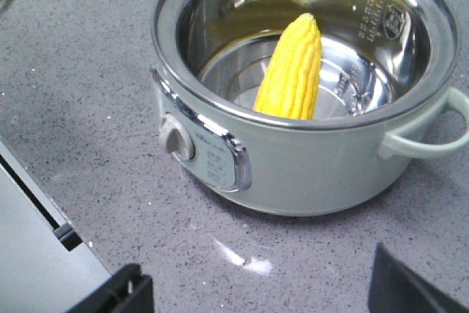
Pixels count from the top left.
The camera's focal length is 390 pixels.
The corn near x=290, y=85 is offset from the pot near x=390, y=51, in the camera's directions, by 9.7cm to the left, 4.1cm down and 4.2cm back.
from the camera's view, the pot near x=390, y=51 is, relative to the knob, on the right.
